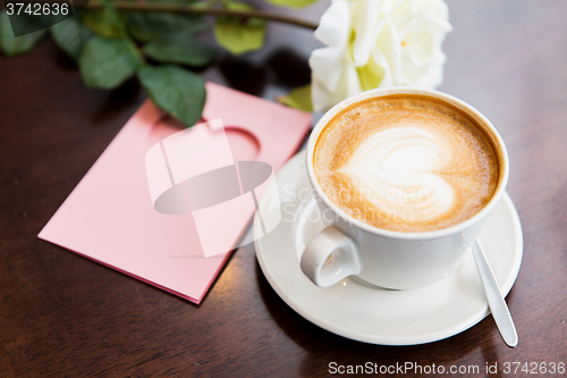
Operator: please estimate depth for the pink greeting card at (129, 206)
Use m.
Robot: approx. 0.40 meters
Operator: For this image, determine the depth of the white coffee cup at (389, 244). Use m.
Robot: approx. 0.31 meters
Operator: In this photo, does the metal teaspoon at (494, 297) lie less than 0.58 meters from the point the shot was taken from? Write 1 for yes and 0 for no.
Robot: 1
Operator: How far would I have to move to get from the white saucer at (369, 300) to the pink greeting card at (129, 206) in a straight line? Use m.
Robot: approx. 0.15 meters
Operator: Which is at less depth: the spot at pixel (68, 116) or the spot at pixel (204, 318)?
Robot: the spot at pixel (204, 318)
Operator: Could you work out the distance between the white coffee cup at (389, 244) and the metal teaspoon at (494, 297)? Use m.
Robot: approx. 0.06 meters
